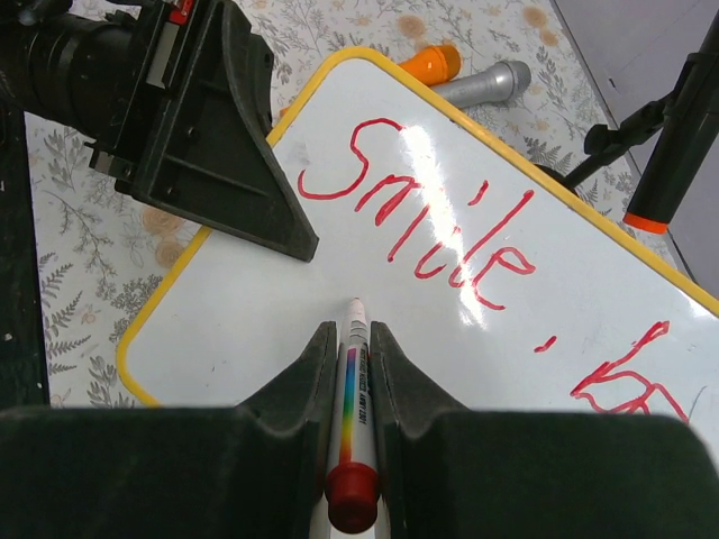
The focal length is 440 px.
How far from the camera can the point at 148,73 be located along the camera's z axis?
0.631 feet

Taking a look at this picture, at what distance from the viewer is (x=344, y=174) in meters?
0.210

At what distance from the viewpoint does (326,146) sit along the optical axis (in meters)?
0.211

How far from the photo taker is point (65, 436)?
33 mm

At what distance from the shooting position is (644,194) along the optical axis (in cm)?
34.7

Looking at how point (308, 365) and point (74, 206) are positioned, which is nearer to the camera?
point (308, 365)

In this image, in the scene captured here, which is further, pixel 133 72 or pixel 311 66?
pixel 311 66

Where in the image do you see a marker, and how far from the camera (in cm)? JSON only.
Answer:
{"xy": [354, 387], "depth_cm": 10.5}

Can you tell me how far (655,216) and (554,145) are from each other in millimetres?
260

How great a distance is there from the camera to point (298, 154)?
0.212 metres

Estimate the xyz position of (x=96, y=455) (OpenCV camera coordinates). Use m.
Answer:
(-0.020, 0.013, 0.032)

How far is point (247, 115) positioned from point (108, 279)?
0.291 meters

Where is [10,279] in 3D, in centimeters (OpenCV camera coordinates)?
(-31.8, 0.4, 39.7)

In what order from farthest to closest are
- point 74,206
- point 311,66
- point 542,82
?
1. point 542,82
2. point 311,66
3. point 74,206

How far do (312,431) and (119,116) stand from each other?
0.599 feet

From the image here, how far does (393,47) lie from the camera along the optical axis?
1.870ft

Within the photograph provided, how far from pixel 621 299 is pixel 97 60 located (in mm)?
261

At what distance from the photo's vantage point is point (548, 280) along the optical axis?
19.8cm
